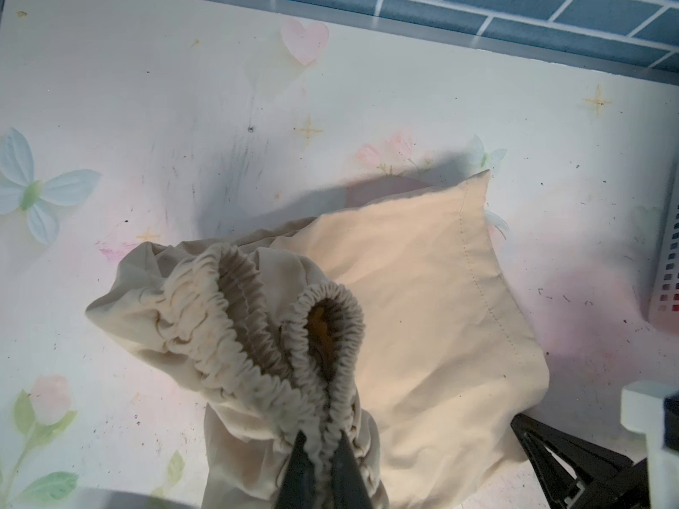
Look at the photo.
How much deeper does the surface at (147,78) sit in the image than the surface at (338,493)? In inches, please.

9.3 inches more distance.

